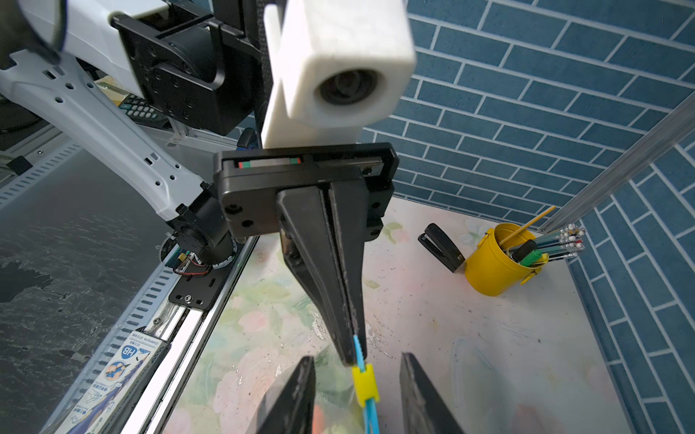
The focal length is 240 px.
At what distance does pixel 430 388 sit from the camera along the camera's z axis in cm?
7.5

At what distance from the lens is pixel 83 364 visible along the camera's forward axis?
1.158 ft

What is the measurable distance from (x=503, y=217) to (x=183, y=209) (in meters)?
0.750

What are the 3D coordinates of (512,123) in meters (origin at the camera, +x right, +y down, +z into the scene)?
(0.326, -0.200, 0.505)

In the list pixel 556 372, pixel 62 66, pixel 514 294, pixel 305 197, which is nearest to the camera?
pixel 305 197

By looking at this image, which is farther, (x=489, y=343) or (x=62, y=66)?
(x=489, y=343)

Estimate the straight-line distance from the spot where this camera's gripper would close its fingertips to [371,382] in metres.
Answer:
0.014

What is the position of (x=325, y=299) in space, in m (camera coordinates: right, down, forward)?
(-0.012, 0.030, 0.108)

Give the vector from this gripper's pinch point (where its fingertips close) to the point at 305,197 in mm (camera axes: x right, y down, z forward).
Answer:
(-21, -63, 21)

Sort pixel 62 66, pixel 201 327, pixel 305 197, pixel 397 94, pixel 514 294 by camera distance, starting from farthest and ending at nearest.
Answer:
pixel 514 294, pixel 201 327, pixel 62 66, pixel 305 197, pixel 397 94

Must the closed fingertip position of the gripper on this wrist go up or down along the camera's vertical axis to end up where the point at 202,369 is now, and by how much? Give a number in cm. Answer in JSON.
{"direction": "down", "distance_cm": 15.2}

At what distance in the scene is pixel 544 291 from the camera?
53.9 centimetres

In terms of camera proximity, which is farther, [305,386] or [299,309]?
[299,309]

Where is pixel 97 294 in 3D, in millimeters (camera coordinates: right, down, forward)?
(-427, 104, 408)

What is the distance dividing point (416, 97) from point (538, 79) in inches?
8.32

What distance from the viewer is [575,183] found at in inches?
22.81

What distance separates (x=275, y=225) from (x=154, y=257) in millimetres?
468

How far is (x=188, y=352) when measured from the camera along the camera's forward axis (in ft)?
1.272

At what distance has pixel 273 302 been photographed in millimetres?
443

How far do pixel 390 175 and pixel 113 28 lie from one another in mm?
202

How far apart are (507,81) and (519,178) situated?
0.234 meters

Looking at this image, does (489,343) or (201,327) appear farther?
(489,343)

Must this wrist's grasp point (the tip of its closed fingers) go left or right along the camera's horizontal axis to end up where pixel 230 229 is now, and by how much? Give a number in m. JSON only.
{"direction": "left", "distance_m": 0.060}

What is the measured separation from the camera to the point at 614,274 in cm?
51.1

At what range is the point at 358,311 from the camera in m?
0.108

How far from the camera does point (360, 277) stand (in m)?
0.112

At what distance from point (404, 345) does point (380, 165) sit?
37.7 cm
